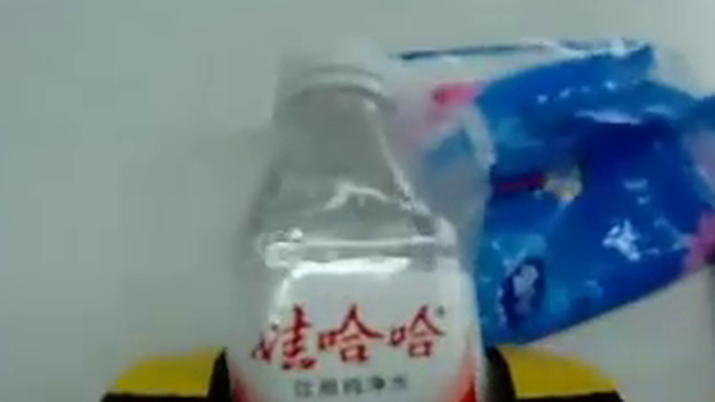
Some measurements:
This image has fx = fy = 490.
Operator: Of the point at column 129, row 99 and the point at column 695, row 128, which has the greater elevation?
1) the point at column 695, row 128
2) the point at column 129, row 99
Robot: 1)
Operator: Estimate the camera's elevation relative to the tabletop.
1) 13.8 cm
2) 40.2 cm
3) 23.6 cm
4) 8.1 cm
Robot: 1)
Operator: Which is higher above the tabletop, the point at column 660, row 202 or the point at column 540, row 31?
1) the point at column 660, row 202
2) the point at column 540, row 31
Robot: 1)
